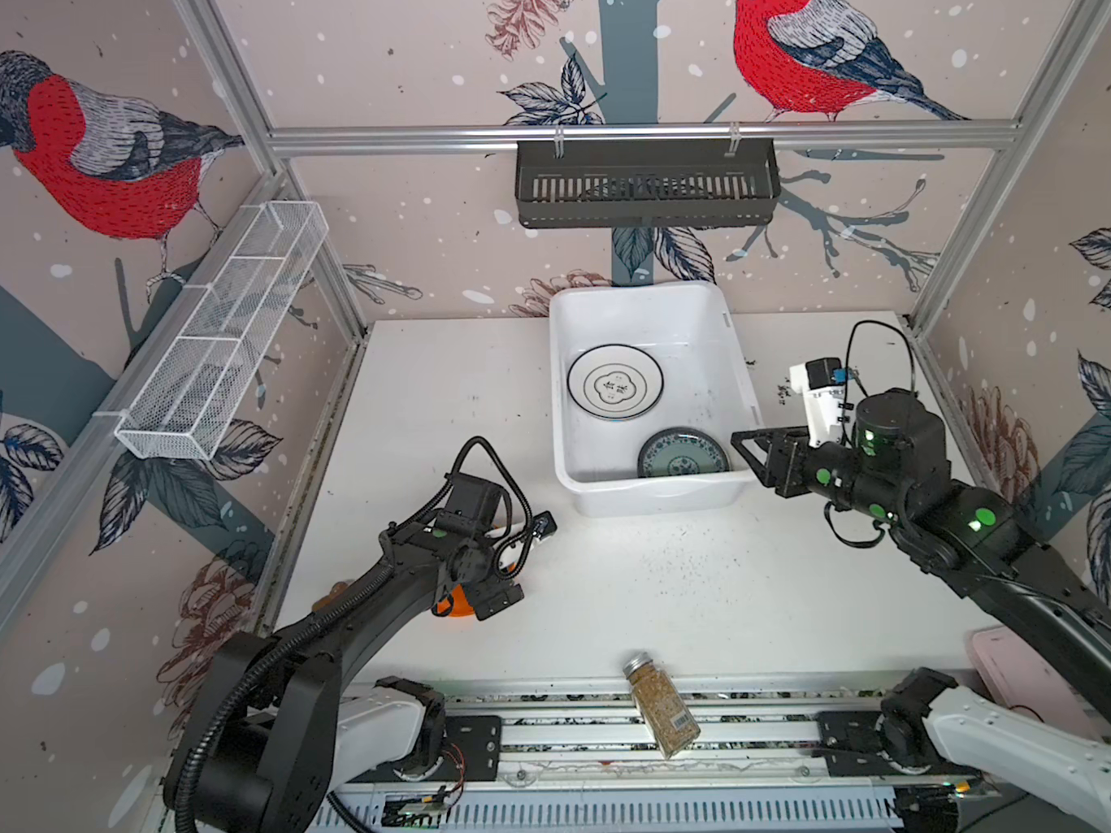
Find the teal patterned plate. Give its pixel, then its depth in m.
(678, 451), 1.019 m
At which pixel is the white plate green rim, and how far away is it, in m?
(608, 381), 1.111 m
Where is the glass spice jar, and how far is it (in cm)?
(674, 727), 72.3 cm
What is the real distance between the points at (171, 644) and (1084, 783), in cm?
99.5
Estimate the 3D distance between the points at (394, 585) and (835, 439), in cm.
46.6
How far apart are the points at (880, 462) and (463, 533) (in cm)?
45.9
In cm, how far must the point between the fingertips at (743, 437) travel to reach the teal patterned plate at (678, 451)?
31.9
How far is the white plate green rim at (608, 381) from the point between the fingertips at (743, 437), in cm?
43.9
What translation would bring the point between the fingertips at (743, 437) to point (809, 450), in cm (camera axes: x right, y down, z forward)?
4.8, 0.4, -9.2
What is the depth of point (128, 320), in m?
0.709
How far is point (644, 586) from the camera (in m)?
0.891
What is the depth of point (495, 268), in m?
1.181
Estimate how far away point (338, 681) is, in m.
0.435
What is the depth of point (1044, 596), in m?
0.450
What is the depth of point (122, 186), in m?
0.703
